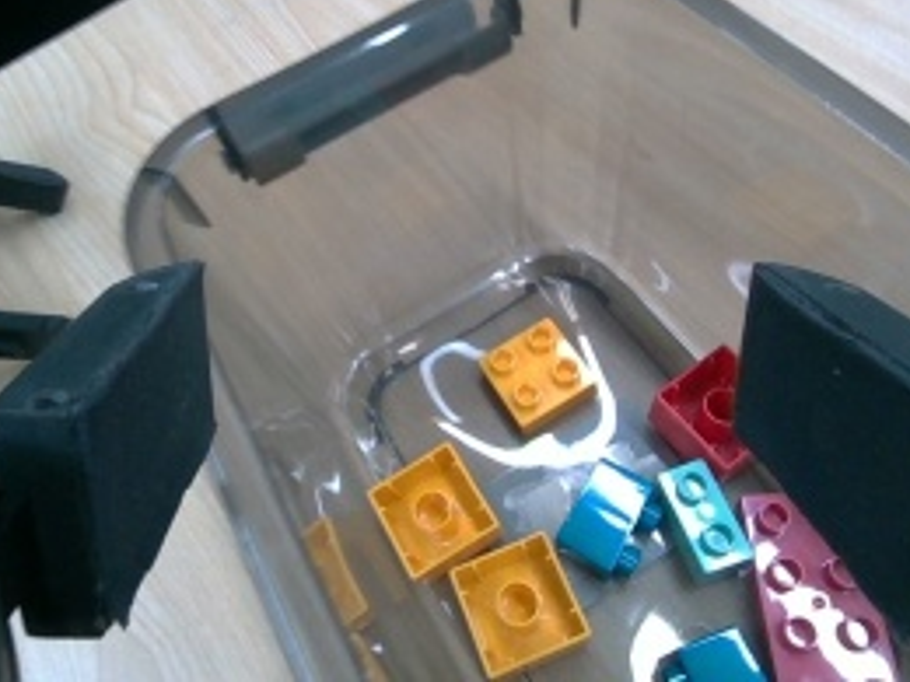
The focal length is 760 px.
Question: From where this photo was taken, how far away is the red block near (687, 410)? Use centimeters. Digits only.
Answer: 25.3

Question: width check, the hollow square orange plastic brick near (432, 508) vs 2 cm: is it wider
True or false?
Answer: true

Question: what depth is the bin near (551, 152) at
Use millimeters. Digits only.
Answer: 273

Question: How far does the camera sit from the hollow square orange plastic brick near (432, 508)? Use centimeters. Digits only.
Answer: 24.6

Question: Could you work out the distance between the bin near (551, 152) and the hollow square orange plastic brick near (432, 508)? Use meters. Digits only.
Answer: 0.130

